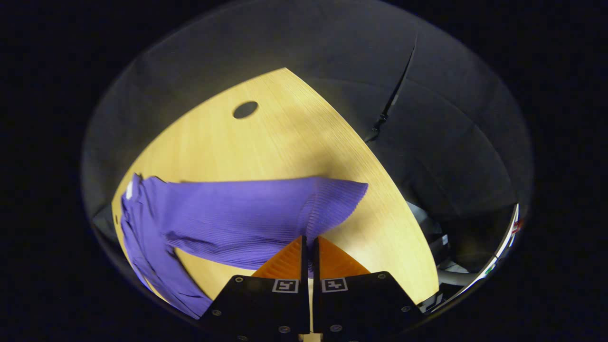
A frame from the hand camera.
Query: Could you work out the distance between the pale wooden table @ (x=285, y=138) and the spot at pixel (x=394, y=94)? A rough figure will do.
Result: Straight line: 497 mm.
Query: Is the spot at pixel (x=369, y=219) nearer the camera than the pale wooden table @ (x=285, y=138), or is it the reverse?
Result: The spot at pixel (x=369, y=219) is closer.
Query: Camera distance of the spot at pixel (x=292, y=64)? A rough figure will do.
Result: It's about 296 mm away.
